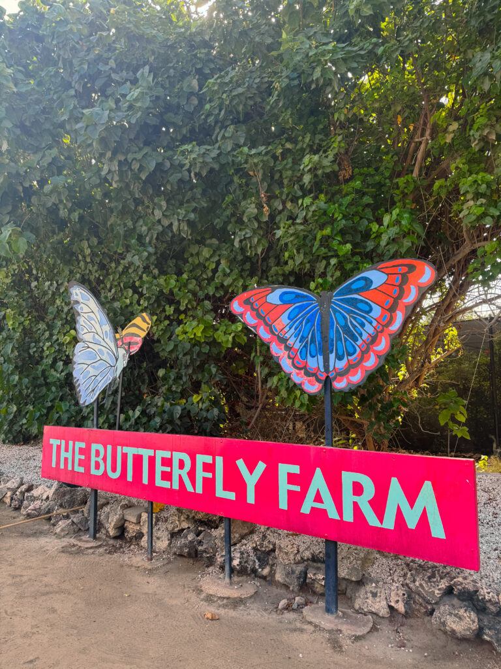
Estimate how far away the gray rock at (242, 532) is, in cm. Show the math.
Edges: (232, 519), (232, 545)
Real size ≈ 20.4 cm
Size in pixels = 545 − 519 = 26 px
Focal length ≈ 440 px
Distance from the camera = focal length × real size / size in pixels = 440 × 20.4 / 26 = 345.2 cm
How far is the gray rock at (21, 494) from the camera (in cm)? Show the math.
Edges: (29, 483), (12, 509)
Real size ≈ 34.9 cm
Size in pixels = √((29 − 12)² + (509 − 483)²) = 31 px
Distance from the camera = focal length × real size / size in pixels = 440 × 34.9 / 31 = 495.4 cm
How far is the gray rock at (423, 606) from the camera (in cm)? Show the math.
Edges: (415, 593), (415, 616)
Real size ≈ 12.9 cm
Size in pixels = 616 − 593 = 23 px
Distance from the camera = focal length × real size / size in pixels = 440 × 12.9 / 23 = 246.8 cm
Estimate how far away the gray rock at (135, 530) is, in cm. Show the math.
Edges: (130, 521), (130, 542)
Real size ≈ 18.6 cm
Size in pixels = 542 − 521 = 21 px
Distance from the camera = focal length × real size / size in pixels = 440 × 18.6 / 21 = 389.7 cm
